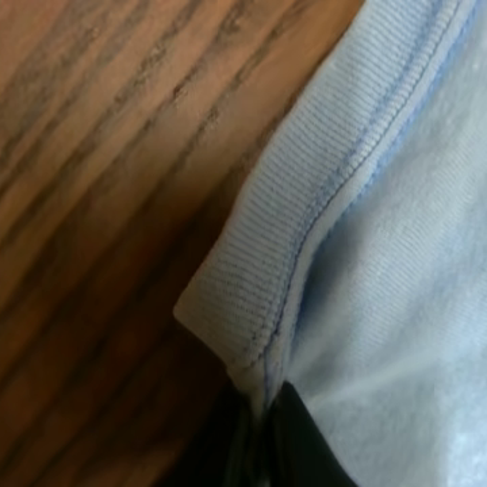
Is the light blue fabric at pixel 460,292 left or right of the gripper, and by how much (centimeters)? 4.7 centimeters right
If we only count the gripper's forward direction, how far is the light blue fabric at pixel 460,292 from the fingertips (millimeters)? 15 millimeters
